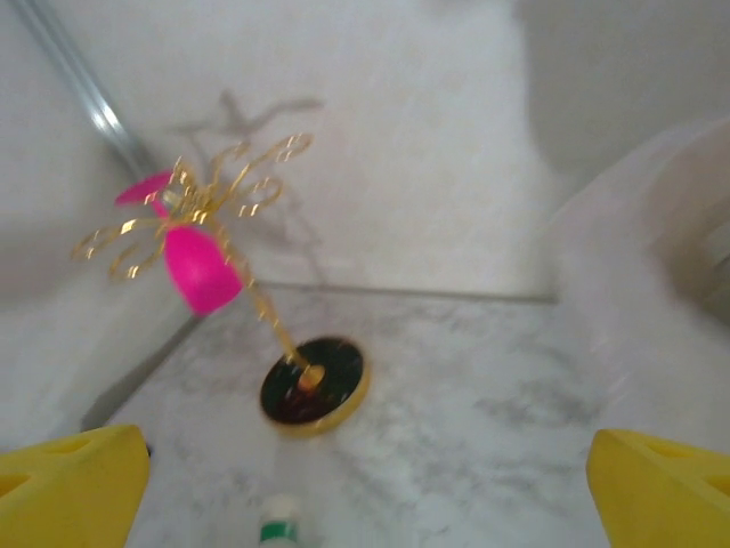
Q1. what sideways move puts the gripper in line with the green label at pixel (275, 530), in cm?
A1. From here, 9 cm to the left.

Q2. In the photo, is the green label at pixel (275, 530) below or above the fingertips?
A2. In the photo, the green label at pixel (275, 530) is below the fingertips.

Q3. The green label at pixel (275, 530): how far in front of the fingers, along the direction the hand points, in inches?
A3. 8 in ahead.

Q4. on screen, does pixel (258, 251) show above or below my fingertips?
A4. Pixel (258, 251) appears above the fingertips in the picture.

